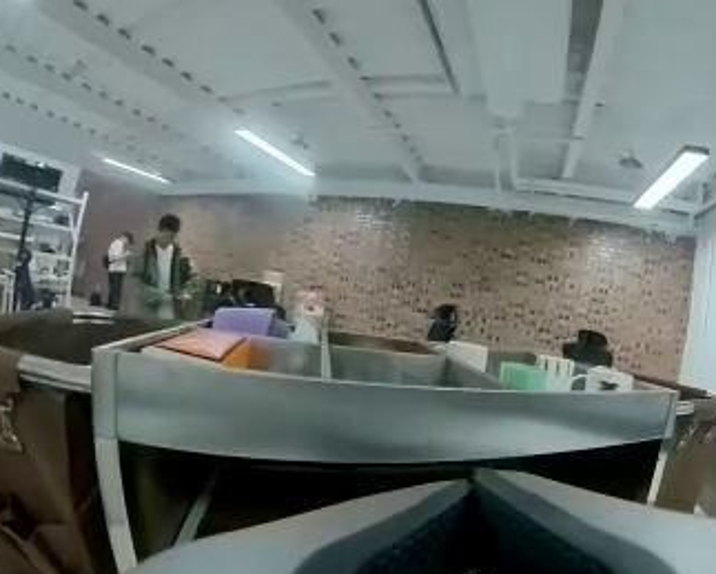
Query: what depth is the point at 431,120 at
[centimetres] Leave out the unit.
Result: 292.1
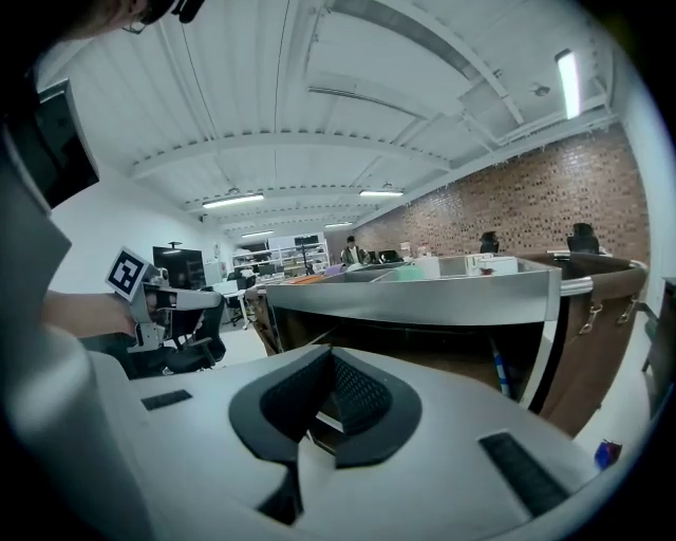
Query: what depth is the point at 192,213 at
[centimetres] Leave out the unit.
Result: 301.1
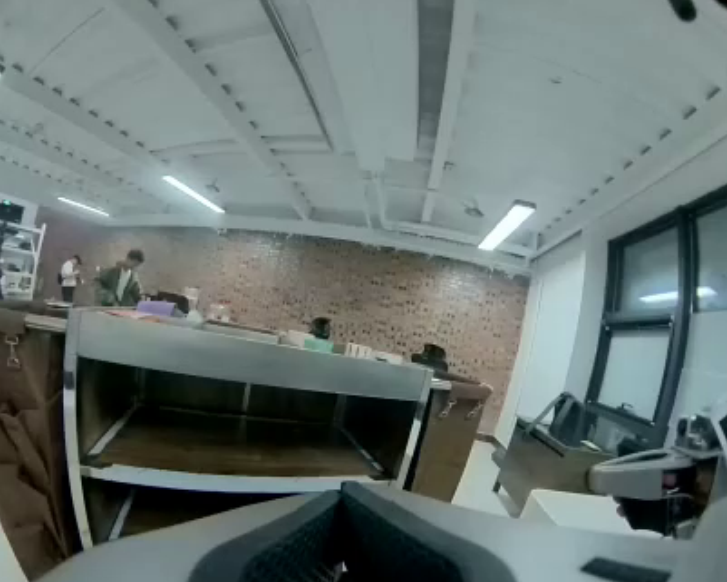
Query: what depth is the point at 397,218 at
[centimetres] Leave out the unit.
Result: 378.9
